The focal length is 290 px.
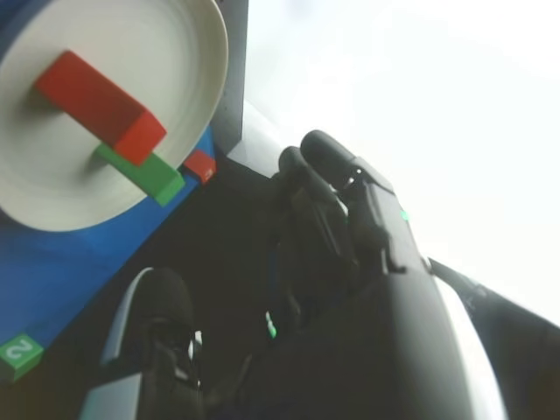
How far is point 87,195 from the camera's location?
0.23m

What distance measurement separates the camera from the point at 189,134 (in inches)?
11.30

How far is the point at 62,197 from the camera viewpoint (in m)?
0.21

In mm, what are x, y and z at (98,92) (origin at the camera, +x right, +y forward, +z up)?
(-103, 145, 67)

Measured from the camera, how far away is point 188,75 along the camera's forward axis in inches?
9.30

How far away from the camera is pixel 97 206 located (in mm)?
248

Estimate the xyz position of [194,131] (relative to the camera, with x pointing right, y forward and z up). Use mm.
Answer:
(-104, 287, 92)

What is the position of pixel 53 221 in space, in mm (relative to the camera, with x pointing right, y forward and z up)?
(-174, 201, 1)

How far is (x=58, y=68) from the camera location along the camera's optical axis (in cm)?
14.3

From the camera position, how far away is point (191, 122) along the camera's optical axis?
280mm

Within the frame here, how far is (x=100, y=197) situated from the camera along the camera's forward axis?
24.8cm

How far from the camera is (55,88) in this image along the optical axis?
14.3 cm
